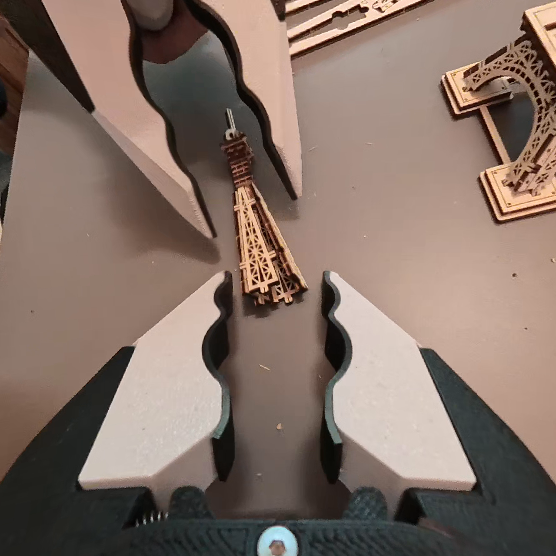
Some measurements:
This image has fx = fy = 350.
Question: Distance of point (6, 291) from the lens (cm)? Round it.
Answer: 21cm

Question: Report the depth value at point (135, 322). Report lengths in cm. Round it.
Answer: 18cm

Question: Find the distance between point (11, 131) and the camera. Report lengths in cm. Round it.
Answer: 79cm

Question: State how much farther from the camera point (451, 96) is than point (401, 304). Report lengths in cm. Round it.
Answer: 3cm

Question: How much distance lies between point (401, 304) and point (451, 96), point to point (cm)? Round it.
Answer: 11cm

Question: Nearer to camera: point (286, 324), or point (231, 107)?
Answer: point (286, 324)

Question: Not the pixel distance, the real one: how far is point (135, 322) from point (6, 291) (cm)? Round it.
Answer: 9cm

